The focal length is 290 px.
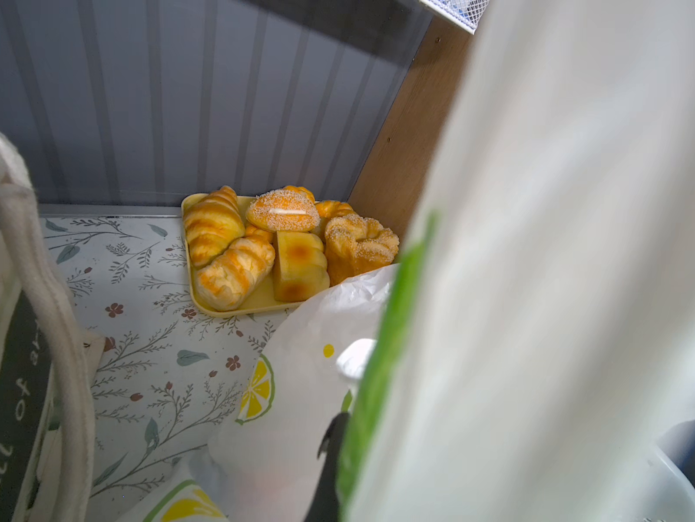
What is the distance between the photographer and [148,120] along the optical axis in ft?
1.270

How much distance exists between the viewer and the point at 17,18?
0.929ft

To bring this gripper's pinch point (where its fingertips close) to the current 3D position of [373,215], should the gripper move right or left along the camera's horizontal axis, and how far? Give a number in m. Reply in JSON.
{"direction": "right", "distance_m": 0.051}

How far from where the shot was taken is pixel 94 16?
302 mm

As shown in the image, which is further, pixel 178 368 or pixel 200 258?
pixel 200 258

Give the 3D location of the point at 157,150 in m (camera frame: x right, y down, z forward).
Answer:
(-0.268, -0.146, 0.418)

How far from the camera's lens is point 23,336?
16.6 centimetres

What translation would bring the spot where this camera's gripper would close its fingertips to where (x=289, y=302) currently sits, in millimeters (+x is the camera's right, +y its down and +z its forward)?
(-82, 4, 324)

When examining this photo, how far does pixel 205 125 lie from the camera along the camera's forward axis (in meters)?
0.420

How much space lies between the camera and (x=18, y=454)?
0.164 metres

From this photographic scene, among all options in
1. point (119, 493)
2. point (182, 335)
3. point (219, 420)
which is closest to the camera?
point (119, 493)

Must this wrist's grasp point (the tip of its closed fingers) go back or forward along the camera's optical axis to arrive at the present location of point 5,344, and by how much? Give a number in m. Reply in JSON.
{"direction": "forward", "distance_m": 0.062}

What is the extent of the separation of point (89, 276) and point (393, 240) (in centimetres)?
39.8

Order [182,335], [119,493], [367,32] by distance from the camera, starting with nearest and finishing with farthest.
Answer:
[119,493] → [182,335] → [367,32]

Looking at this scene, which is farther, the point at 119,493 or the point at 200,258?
the point at 200,258

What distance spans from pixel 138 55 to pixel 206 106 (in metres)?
0.084

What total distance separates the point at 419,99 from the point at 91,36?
1.370 feet

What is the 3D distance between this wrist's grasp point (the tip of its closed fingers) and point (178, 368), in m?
0.296

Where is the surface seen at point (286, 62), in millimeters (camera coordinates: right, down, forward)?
(-84, -255, 404)

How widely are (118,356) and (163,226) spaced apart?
188 millimetres

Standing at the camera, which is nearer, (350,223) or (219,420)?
(219,420)

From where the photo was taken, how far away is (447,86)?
1.391 feet

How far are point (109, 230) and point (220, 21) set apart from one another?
285 millimetres

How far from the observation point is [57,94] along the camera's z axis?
1.091ft

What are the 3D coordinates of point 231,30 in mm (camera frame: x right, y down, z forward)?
(-140, -260, 355)

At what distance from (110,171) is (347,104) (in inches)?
14.24

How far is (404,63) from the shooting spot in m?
0.476
